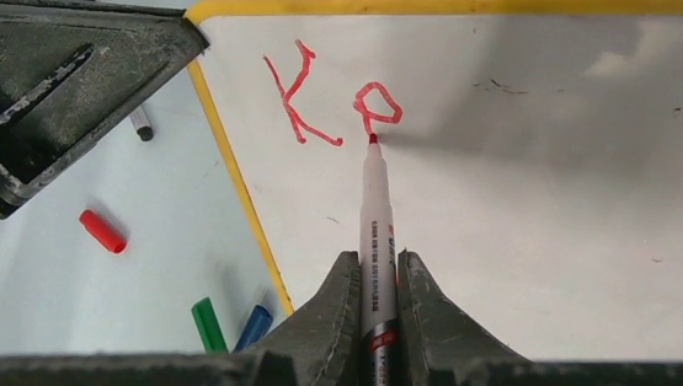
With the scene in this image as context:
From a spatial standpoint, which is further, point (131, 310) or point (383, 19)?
point (131, 310)

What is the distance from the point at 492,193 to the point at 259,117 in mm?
88

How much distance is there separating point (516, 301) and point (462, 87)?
100 mm

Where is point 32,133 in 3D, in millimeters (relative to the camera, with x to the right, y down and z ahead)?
(-108, -21, 194)

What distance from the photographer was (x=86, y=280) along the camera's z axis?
416 mm

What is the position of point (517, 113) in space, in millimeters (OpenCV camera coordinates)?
(53, -24, 156)

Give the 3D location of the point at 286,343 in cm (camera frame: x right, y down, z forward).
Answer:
(-0.8, 2.4, 8.4)

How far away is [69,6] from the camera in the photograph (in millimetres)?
183

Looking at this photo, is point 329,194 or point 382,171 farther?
point 329,194

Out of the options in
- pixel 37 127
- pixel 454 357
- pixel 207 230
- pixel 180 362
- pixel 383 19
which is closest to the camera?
pixel 180 362

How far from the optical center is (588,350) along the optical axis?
0.701 feet

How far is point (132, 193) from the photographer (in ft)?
1.34

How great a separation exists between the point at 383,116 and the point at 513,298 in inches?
3.74

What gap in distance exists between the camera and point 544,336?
21.8 centimetres

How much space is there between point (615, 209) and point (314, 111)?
0.347 feet

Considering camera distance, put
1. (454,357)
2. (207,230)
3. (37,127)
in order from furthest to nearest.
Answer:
1. (207,230)
2. (37,127)
3. (454,357)

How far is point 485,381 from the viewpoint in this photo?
0.04 m

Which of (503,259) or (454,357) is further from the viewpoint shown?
(503,259)

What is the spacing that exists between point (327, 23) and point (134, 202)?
11.60 inches

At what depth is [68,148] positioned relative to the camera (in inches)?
7.81

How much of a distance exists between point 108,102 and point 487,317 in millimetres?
171

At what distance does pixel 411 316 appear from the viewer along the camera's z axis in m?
0.10

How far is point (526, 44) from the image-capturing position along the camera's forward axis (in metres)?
0.14
